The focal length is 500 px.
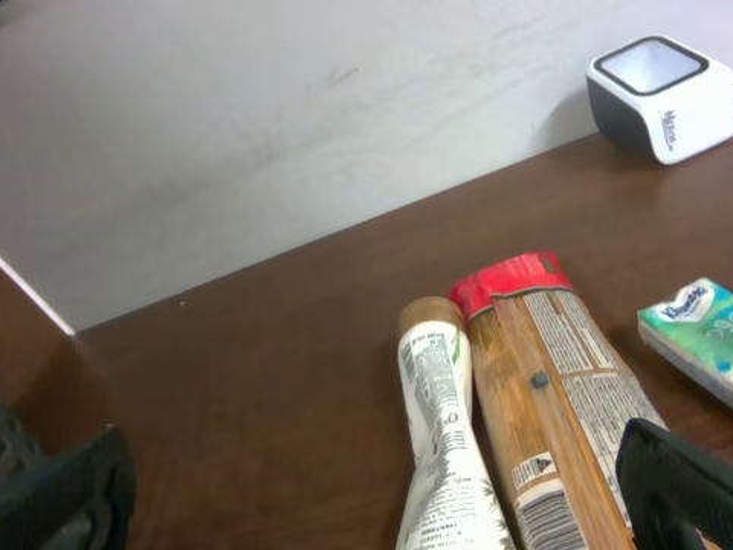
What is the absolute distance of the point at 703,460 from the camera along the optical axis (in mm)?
74

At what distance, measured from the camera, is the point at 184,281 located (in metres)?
0.707

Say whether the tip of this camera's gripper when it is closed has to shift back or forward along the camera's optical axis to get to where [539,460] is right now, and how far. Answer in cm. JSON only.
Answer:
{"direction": "forward", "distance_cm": 13.6}

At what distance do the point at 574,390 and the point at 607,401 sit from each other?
0.016 m

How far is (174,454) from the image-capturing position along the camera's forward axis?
0.403 metres

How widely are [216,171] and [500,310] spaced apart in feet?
1.417

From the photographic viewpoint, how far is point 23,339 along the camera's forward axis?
695mm

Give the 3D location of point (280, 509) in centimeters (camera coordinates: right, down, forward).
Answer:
(-5.4, 14.8, 31.3)

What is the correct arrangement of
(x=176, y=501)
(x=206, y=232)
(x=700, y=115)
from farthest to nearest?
(x=206, y=232)
(x=700, y=115)
(x=176, y=501)

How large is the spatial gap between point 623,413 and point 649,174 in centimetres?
30.9

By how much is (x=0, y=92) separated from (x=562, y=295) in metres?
0.652

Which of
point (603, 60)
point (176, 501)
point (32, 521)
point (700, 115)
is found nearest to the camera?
point (32, 521)

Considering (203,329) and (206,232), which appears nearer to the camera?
(203,329)

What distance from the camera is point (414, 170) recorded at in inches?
24.06

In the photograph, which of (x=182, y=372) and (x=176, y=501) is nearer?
(x=176, y=501)

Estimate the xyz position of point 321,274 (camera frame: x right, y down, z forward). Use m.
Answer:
(-0.051, -0.001, 0.570)

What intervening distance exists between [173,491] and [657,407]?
330 millimetres

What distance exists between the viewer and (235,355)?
1.630ft

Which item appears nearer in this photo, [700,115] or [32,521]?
[32,521]

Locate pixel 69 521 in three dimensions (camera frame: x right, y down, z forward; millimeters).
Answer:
(-45, 37, 75)

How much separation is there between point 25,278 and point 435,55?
63.9 centimetres

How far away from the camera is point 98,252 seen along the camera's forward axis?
2.255ft

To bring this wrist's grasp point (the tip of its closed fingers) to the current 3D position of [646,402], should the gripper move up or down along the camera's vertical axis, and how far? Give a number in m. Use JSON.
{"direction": "down", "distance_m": 0.030}

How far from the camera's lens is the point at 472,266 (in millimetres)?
453

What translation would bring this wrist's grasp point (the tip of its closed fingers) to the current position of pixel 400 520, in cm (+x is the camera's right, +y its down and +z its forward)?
(1.8, 10.1, 17.6)

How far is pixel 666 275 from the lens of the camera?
1.120 ft

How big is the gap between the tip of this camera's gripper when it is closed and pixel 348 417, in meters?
0.269
